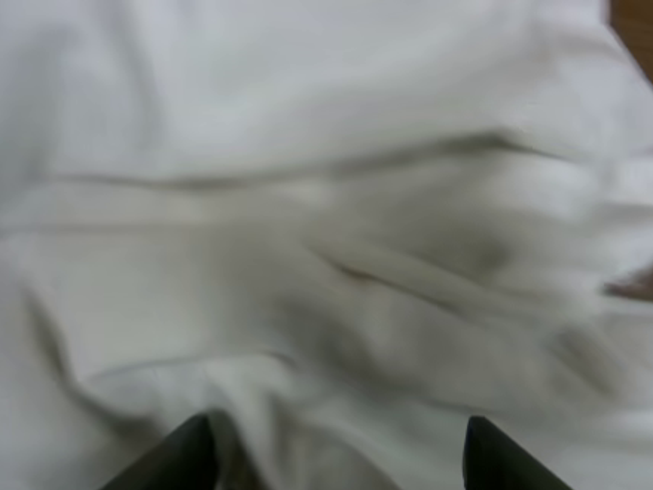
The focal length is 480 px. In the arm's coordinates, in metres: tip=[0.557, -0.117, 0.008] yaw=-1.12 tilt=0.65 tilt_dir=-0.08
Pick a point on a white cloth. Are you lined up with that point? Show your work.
White cloth: pixel (280, 210)
Going straight down, the gripper lands at: (299, 414)
Gap right in the image: about -0.006 m
Gap up in the image: about 0.050 m
Image right, in the arm's axes = (cos(yaw), sin(yaw)) = (cos(-1.12), sin(-1.12)) = (0.436, -0.900)
Image up, in the arm's axes = (-sin(yaw), cos(yaw)) = (0.900, 0.436)
Move = gap right * image right + gap up * image up = -0.006 * (0.436, -0.900) + 0.050 * (0.900, 0.436) = (0.042, 0.027) m
Goal = tip + move = (0.557, -0.117) + (0.042, 0.027) = (0.599, -0.090) m
Distance to move = sqrt(0.042^2 + 0.027^2) = 0.050 m
Lined up (within 0.02 m)? 0.050 >= 0.02, so no
